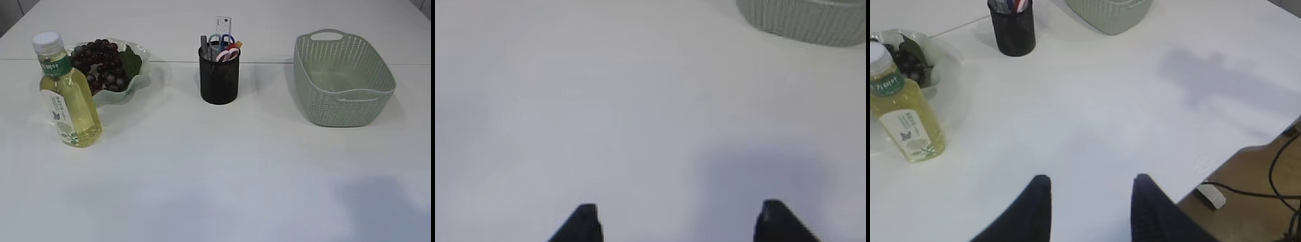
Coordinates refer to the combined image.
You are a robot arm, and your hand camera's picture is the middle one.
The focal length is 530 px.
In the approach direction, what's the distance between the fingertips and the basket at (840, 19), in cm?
33.1
